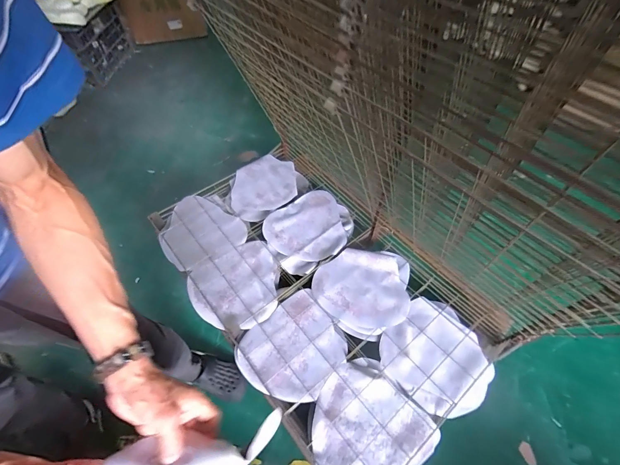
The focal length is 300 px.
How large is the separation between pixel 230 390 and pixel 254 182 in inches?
32.56

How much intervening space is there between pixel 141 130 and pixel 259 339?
5.888 ft

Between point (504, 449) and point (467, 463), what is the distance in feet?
0.445

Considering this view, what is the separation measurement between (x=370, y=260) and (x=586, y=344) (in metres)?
0.930

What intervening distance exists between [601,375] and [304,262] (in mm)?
1199

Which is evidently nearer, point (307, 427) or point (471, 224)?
point (471, 224)

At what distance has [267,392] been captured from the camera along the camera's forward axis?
90.2 cm

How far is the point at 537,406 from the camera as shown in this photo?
3.550 ft

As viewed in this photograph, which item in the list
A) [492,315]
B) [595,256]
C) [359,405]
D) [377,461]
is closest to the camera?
[595,256]

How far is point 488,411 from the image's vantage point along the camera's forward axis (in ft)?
3.512

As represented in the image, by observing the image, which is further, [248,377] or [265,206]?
[265,206]

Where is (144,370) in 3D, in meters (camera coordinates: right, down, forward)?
(-0.192, 0.160, 0.353)

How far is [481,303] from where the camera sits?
0.999m

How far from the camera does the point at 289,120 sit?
3.576ft

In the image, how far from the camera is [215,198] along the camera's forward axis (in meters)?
1.360

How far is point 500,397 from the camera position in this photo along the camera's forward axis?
3.590ft

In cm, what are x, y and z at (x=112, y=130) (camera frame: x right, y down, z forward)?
(-132.8, -68.6, 204.4)

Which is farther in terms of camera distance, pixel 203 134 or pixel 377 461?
pixel 203 134

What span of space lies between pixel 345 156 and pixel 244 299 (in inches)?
23.54

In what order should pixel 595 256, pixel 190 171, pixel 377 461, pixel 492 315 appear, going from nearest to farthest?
pixel 595 256, pixel 377 461, pixel 492 315, pixel 190 171

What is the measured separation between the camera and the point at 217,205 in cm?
133.4

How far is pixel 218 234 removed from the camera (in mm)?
1228

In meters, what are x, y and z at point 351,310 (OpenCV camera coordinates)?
(0.140, 0.262, 1.025)
